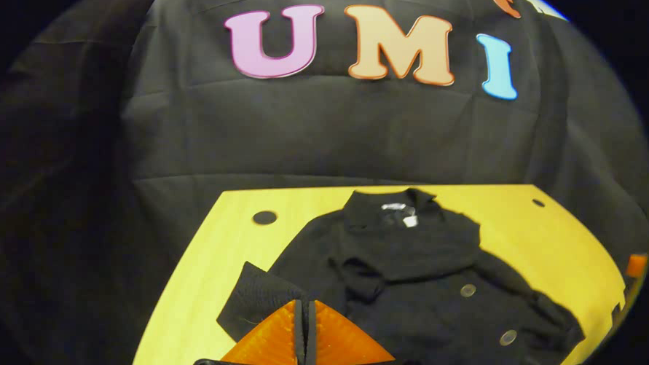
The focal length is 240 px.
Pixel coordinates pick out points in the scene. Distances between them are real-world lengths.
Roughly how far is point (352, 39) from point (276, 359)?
73.8 centimetres

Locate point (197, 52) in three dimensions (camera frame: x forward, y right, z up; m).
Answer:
(0.546, -0.395, 0.495)

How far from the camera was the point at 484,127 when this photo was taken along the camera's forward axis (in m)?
0.643

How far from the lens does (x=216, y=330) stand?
0.637ft

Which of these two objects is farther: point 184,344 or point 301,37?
point 301,37

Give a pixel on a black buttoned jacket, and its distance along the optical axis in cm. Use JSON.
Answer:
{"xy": [425, 289], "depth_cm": 25.7}

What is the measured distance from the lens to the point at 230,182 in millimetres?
704

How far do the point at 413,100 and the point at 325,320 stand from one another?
684mm

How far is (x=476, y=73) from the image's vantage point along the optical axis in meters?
0.563

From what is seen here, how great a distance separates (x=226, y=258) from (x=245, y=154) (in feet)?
1.450

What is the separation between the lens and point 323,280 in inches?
10.74

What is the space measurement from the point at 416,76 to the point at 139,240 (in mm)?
1072

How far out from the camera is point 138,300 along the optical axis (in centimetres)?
44.9

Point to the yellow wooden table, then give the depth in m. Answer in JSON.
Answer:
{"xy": [185, 304], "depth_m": 0.222}

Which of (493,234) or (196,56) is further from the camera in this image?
(196,56)

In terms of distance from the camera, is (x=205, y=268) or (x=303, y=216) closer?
(x=205, y=268)

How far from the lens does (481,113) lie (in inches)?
24.45

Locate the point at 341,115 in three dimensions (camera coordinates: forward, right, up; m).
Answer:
(0.646, 0.053, 0.223)

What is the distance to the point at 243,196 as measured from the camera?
0.520m
